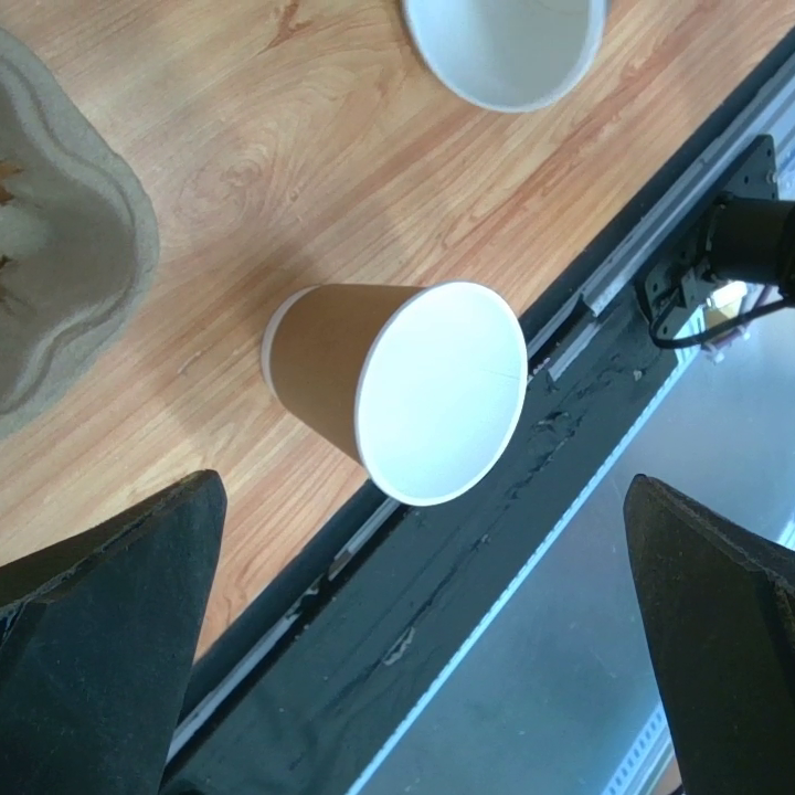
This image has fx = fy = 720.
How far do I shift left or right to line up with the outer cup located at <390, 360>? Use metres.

The off-center distance of the outer cup located at <390, 360> from the gripper centerline is 0.013 m to the left.

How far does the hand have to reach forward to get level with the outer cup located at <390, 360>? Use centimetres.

The forward distance from the fingertips along the gripper's pointing direction to the outer cup located at <390, 360> is 9.2 cm.

